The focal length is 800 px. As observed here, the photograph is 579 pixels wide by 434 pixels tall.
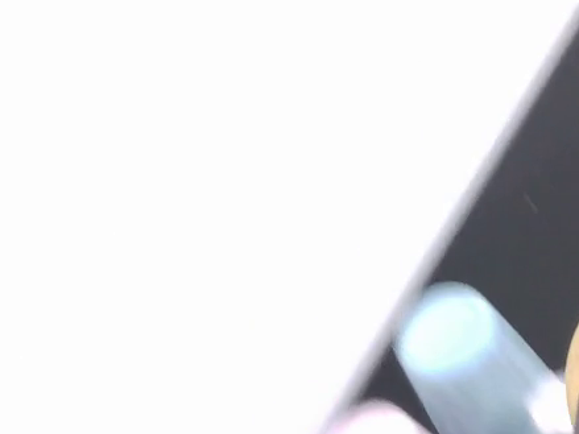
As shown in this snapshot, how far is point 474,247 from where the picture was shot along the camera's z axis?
0.724m

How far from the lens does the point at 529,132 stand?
0.797m

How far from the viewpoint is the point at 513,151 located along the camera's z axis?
79.0cm

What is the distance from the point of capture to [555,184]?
2.385ft

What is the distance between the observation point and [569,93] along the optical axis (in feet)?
2.632

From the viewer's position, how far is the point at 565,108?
2.592 ft

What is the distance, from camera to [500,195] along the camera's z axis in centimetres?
75.5
